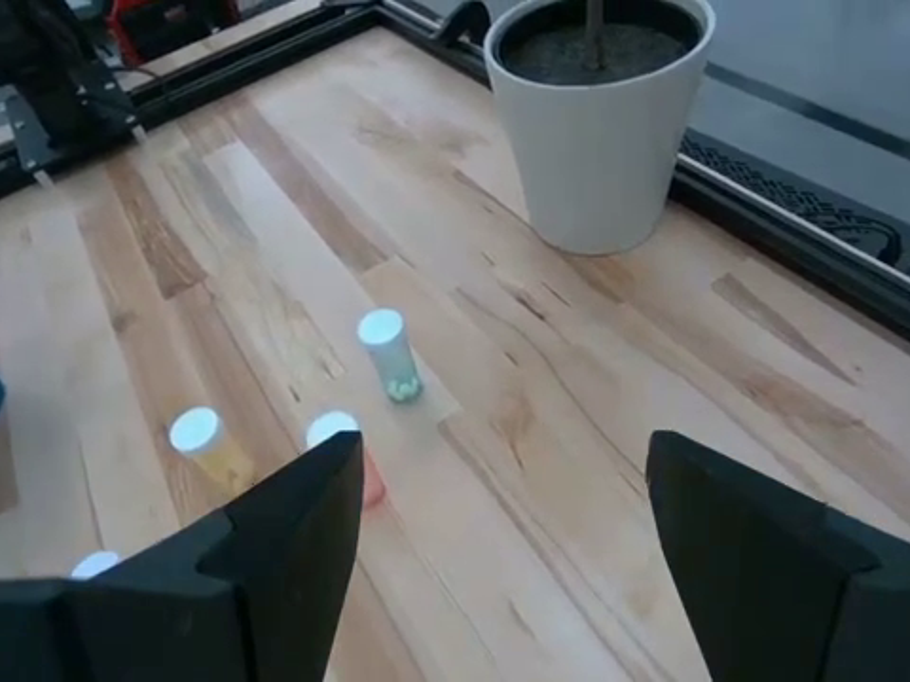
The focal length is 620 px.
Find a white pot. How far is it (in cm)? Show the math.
Position in the image: (594, 133)
Endpoints: (503, 126), (685, 126)
Size in pixels = 685 - 503 = 182 px
Real size: about 10.9 cm
Distance = focal length * real size / size in pixels = 620 * 10.9 / 182 = 37.1 cm
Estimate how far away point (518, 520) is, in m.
0.330
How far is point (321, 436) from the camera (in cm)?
30.9
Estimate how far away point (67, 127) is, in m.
0.647
